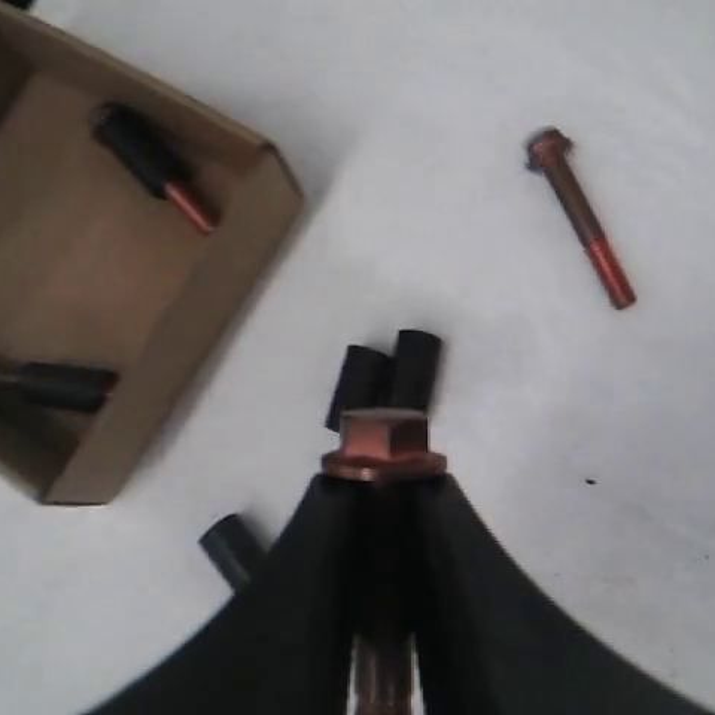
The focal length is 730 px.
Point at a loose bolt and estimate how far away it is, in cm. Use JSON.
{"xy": [580, 219], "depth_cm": 30.1}
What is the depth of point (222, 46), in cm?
34.7
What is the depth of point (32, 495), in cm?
25.9
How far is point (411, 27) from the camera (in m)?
0.338
